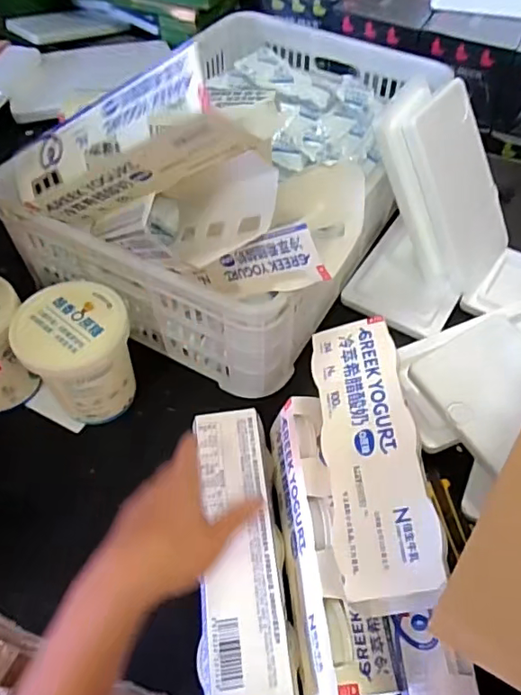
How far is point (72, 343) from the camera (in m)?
0.554
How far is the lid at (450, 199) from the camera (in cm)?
71.8
